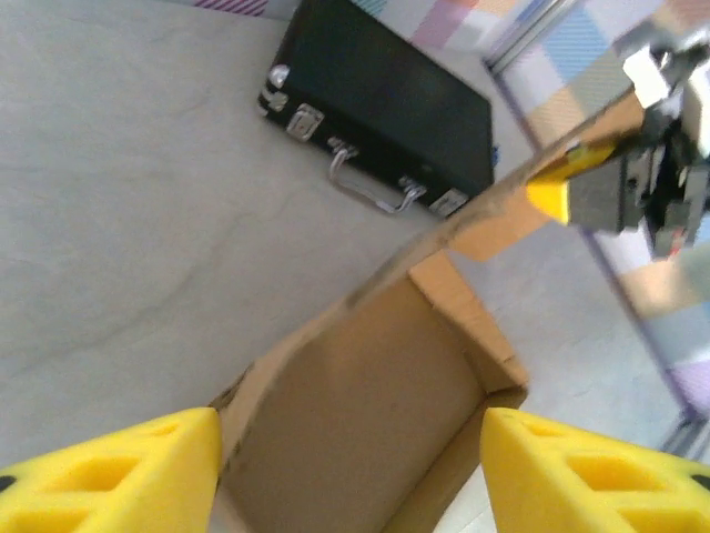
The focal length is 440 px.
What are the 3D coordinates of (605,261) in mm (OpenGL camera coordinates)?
(469, 12, -790)

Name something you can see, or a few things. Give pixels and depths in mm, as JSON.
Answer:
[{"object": "black case", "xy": [388, 106], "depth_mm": 486}]

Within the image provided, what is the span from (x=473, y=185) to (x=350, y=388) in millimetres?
276

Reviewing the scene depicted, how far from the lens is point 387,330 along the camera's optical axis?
1.423ft

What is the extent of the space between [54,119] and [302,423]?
12.66 inches

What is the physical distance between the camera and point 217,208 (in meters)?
0.398

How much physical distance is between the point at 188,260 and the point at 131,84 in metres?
0.184

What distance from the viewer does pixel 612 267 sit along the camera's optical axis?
0.782 metres

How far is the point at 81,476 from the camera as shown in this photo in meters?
0.063

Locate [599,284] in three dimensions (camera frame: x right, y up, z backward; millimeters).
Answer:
(406, -27, -699)

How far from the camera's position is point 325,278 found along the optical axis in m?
0.428

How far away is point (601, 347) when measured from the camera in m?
0.628

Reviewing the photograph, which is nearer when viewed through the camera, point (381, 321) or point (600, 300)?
point (381, 321)

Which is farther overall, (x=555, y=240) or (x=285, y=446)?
(x=555, y=240)

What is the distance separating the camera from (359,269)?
45.5 centimetres

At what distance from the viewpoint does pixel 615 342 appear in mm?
654

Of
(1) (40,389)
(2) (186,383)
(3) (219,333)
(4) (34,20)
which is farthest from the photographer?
(4) (34,20)

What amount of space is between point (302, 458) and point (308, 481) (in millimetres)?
18
